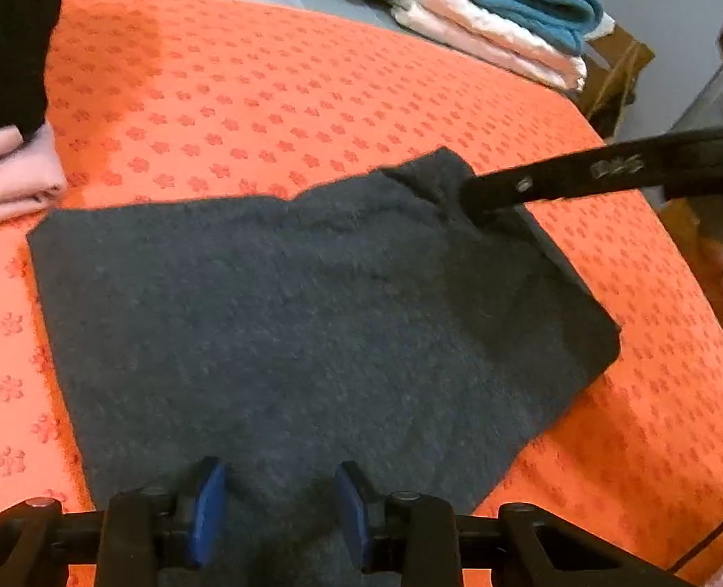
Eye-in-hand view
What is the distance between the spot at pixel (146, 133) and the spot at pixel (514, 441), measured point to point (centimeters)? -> 25.7 centimeters
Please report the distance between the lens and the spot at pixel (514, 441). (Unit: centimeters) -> 23.8 centimeters
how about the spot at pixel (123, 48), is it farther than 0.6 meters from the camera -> No
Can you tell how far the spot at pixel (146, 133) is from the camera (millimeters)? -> 272 millimeters
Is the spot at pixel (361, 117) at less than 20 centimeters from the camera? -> No
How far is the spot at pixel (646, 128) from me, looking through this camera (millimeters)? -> 1236 millimeters
